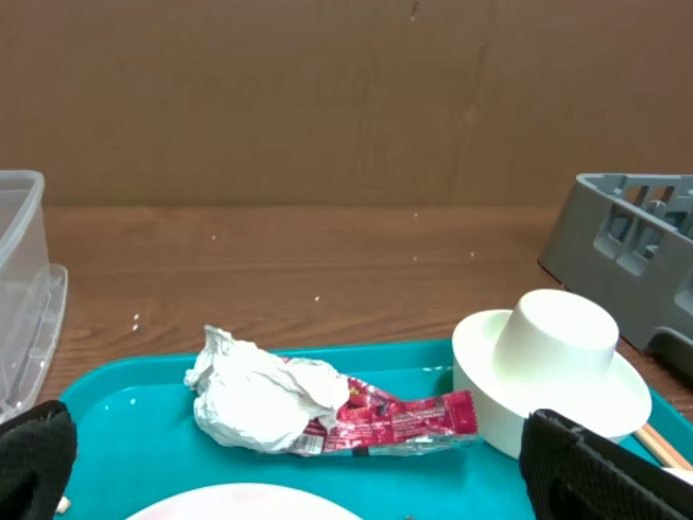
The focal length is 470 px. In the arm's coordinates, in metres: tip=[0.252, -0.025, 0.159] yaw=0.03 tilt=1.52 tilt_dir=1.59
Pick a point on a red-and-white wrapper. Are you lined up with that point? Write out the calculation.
Red-and-white wrapper: pixel (387, 425)
Going straight down, the gripper lands: below the picture
Error right in the picture ≈ 0.065 m
Error up in the picture ≈ 0.131 m
Picture right, in the arm's axes = (cos(yaw), sin(yaw)) = (cos(0.03), sin(0.03)) = (1.000, 0.030)
Picture up, in the arm's axes = (-sin(yaw), cos(yaw)) = (-0.030, 1.000)
Move = error right * picture right + error up * picture up = 0.065 * (1.000, 0.030) + 0.131 * (-0.030, 1.000) = (0.061, 0.133) m
New position = tip + move = (0.252, -0.025) + (0.061, 0.133) = (0.313, 0.108) m
Length of the move = sqrt(0.061^2 + 0.133^2) = 0.146 m
Lined up (within 0.02 m)? 0.146 >= 0.02, so no
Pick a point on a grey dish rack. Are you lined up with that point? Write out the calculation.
Grey dish rack: pixel (653, 247)
Going straight down, the gripper lands: below the picture
Error right in the picture ≈ 0.316 m
Error up in the picture ≈ 0.292 m
Picture right, in the arm's axes = (cos(yaw), sin(yaw)) = (cos(0.03), sin(0.03)) = (1.000, 0.030)
Picture up, in the arm's axes = (-sin(yaw), cos(yaw)) = (-0.030, 1.000)
Move = error right * picture right + error up * picture up = 0.316 * (1.000, 0.030) + 0.292 * (-0.030, 1.000) = (0.307, 0.301) m
New position = tip + move = (0.252, -0.025) + (0.307, 0.301) = (0.559, 0.276) m
Length of the move = sqrt(0.307^2 + 0.301^2) = 0.430 m
Lined up (within 0.02 m)? 0.430 >= 0.02, so no
